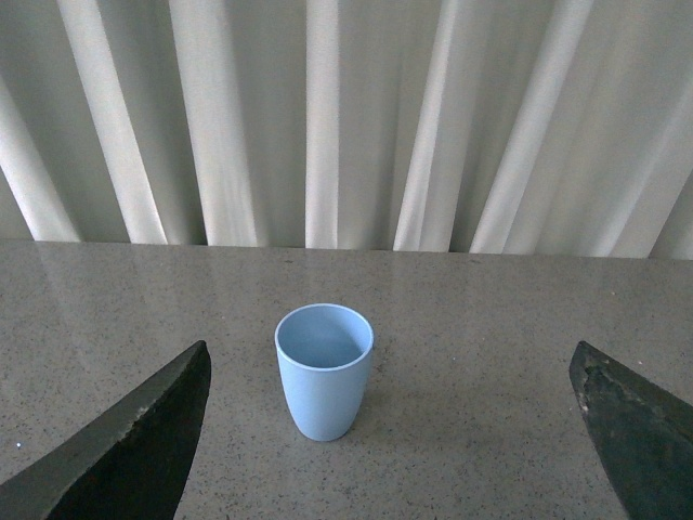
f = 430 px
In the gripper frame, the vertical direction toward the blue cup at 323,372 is down.
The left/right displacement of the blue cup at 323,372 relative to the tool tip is 25 millimeters to the left.
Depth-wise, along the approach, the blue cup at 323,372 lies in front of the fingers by 154 millimeters.
